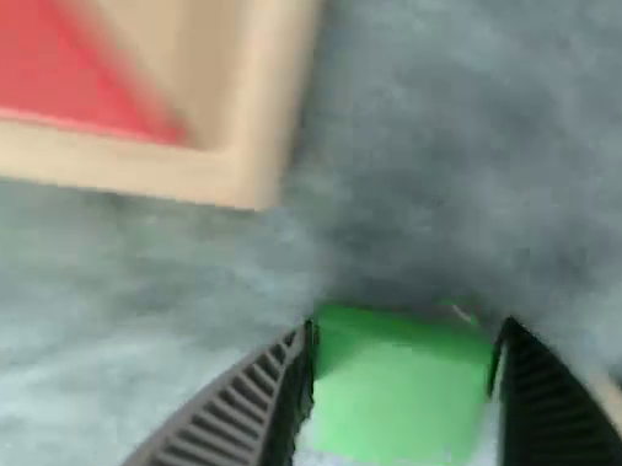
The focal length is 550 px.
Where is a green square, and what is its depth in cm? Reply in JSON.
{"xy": [403, 378], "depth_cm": 11.6}
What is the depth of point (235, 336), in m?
0.121
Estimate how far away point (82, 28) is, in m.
0.081
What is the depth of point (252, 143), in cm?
9.2
